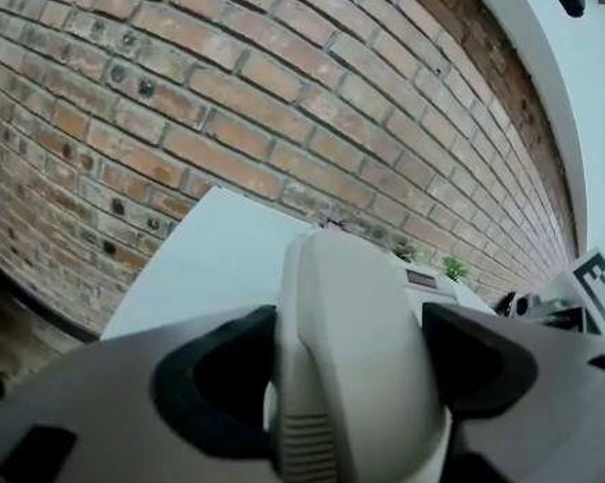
In this photo, does point 161,248 lie less than 97 mm from the point the shot was taken from? Return JSON.
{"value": false}
Give the depth of point 223,193 relative to the camera. [millimeters] Roughly is fine. Return JSON.
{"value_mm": 360}
I need the actual distance from point 161,248 to point 224,136, not the on-screen one. [millimeters] Roughly is fine. Return JSON.
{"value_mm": 231}
How do point 224,136 and point 514,206 compare, which is closer to the camera? Return JSON.
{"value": "point 224,136"}
Is the separation between point 215,209 and the camera under 600 mm? Return JSON.
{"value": true}
How far is point 219,140 from where the picture was taken, in millimeters? Roughly is fine. Return JSON.
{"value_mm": 337}
Give the depth of point 331,56 relative to the camera. [millimeters] Roughly is fine. Return JSON.
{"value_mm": 276}
